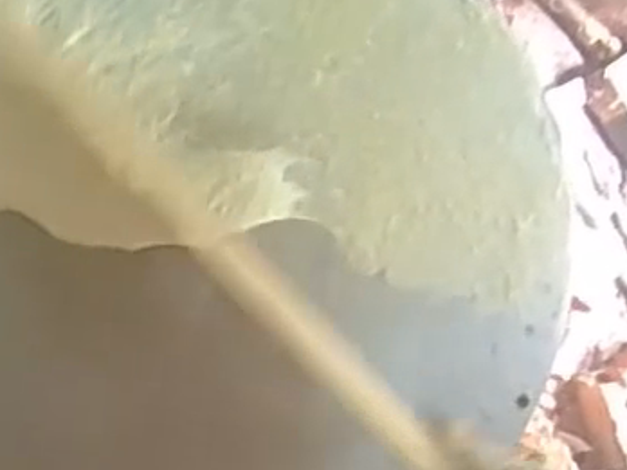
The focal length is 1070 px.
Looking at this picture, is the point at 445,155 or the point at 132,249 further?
the point at 445,155

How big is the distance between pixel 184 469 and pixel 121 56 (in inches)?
8.65

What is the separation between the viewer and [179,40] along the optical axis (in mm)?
576

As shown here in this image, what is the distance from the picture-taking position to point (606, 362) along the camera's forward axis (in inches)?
59.91

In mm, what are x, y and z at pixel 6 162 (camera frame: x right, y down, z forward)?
(-153, -36, 521)

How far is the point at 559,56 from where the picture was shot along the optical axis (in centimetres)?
164.4

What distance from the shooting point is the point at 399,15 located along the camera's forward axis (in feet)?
1.998

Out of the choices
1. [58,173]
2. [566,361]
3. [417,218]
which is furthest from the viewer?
[566,361]

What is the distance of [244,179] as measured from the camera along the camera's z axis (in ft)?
1.866

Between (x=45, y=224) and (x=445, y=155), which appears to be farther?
(x=445, y=155)

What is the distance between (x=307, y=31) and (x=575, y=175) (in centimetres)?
104.8

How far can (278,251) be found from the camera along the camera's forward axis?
56.8cm

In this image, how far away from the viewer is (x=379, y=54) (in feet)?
1.979

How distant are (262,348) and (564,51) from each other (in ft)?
3.910

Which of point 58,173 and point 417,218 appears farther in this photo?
point 417,218

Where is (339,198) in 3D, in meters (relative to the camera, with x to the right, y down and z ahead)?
(0.012, -0.019, 0.584)

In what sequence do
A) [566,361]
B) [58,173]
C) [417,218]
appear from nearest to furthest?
[58,173]
[417,218]
[566,361]

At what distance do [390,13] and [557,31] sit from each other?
3.541 ft

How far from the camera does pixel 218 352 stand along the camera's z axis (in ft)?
1.822

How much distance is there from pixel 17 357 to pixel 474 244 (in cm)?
25.6

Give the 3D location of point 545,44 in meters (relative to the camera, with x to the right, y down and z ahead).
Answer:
(0.327, -0.274, 1.642)

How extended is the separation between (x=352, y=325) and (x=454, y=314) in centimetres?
5.8

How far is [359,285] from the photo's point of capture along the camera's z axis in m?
0.584
